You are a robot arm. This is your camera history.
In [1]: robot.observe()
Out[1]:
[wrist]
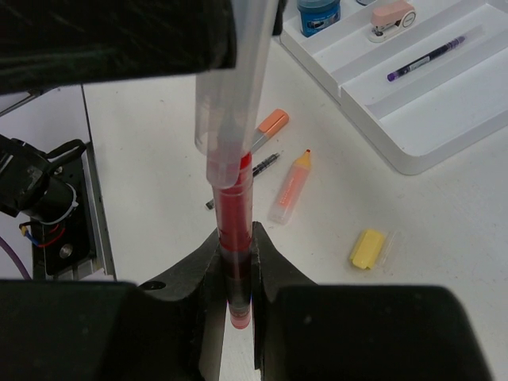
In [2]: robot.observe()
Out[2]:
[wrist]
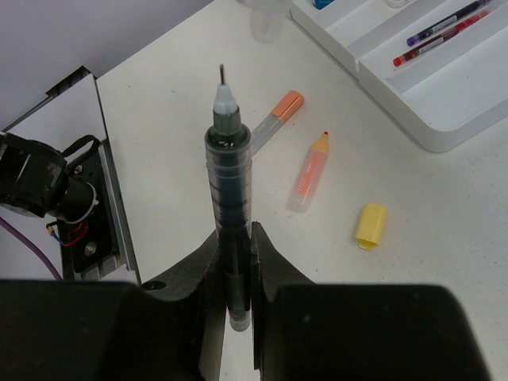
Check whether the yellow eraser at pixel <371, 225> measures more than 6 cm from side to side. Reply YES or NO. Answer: NO
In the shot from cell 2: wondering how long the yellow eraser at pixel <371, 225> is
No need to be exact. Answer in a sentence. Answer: I'd put the yellow eraser at pixel <371, 225> at 5 cm.
